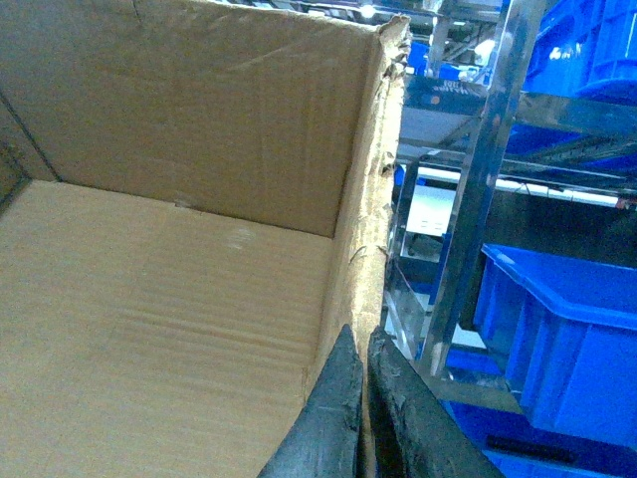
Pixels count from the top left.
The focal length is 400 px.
- Find the distance between the point at (242, 230) and the point at (572, 105). (Unit: centimetres)
- 40.7 cm or so.
- From the camera's point of view, which is nearer: the point at (246, 348) or the point at (322, 66)?
- It looks like the point at (322, 66) is nearer.
- whats closer to the camera the point at (572, 105) or the point at (242, 230)
- The point at (242, 230) is nearer the lens.
